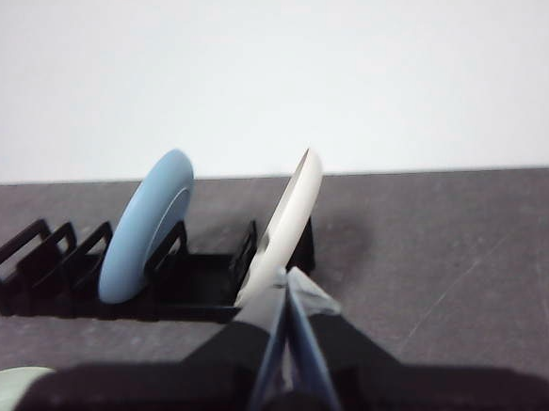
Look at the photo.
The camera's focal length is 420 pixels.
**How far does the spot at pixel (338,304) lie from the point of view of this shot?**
49.1cm

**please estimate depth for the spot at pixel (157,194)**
43.6cm

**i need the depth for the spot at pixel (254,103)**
76.3cm

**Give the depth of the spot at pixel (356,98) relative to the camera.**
72.3cm

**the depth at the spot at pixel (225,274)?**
56.7cm

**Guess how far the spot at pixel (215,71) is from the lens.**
74.9cm

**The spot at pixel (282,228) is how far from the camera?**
39.4cm

